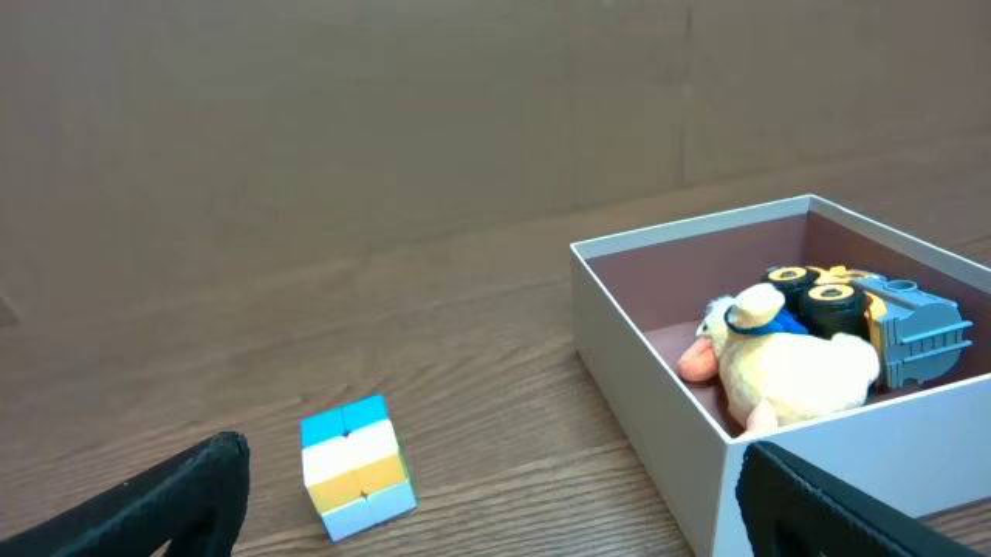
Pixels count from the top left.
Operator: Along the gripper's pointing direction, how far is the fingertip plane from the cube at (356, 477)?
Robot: 12 centimeters
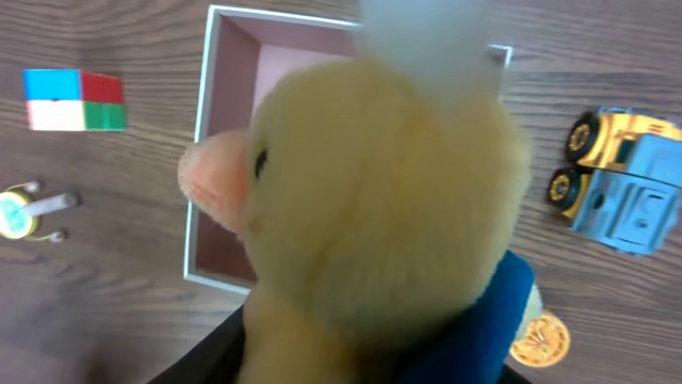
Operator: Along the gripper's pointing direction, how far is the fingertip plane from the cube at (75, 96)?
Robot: 22 centimeters
